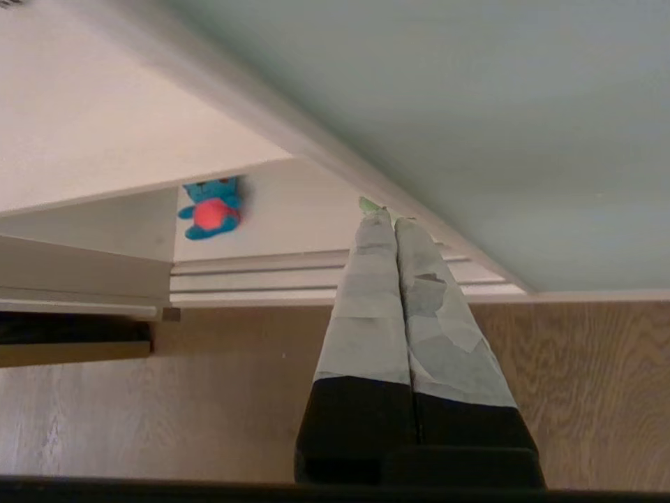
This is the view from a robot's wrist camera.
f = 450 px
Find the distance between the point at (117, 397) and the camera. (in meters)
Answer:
~1.237 meters
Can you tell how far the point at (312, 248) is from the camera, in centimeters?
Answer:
~93.3 centimeters
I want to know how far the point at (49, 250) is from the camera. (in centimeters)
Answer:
~86.9 centimeters
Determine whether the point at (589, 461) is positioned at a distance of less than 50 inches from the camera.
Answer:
Yes
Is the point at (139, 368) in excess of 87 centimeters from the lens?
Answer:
Yes
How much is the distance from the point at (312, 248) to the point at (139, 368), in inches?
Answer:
~25.3 inches
